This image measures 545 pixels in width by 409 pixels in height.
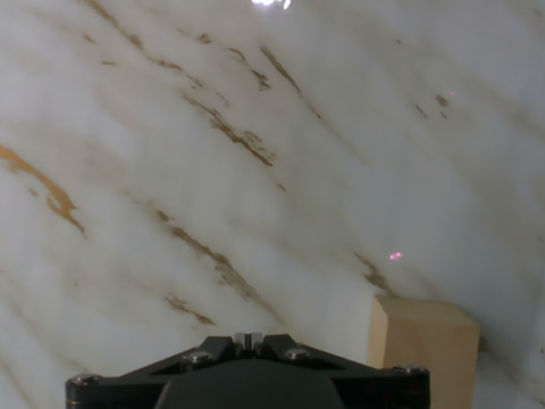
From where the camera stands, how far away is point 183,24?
389mm

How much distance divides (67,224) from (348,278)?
0.732 ft

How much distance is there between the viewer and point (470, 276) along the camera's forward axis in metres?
0.392

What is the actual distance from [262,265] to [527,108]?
228 mm

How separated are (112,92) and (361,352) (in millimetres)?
278

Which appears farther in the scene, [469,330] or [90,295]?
[90,295]

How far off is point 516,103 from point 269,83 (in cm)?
18.2

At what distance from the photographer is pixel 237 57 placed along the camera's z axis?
0.389 meters

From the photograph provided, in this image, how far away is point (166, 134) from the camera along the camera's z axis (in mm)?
394

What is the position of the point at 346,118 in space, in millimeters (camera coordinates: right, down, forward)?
(56, -65, 389)

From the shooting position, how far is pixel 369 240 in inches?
15.49

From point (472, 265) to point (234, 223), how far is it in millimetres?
183

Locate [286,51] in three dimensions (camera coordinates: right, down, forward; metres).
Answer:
(0.011, -0.116, 0.388)

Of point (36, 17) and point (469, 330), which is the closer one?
point (469, 330)

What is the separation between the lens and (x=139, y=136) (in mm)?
395

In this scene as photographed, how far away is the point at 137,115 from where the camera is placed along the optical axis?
39.4 cm

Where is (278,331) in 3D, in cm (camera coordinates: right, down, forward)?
(0.5, 9.8, 39.9)

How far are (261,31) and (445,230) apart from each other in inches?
8.04

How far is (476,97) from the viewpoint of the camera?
15.15 inches

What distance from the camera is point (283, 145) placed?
392mm
